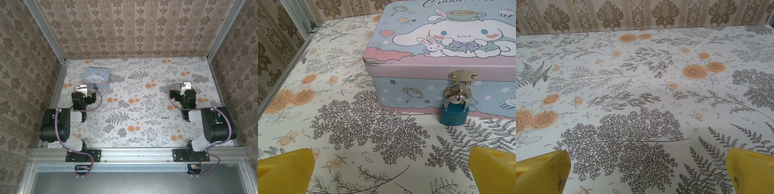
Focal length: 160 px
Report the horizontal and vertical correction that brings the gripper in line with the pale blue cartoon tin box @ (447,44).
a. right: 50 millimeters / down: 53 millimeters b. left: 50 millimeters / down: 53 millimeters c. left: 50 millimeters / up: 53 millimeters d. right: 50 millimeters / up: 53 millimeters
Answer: d
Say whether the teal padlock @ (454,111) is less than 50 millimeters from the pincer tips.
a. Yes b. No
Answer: b
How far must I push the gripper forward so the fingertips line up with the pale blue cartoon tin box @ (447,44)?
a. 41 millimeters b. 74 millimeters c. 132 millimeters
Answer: b
